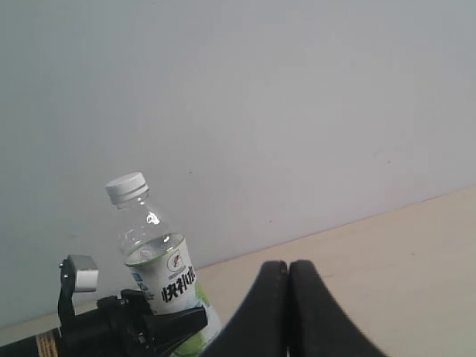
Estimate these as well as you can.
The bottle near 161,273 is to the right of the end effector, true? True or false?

false

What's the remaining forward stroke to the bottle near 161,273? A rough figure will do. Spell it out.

twelve inches

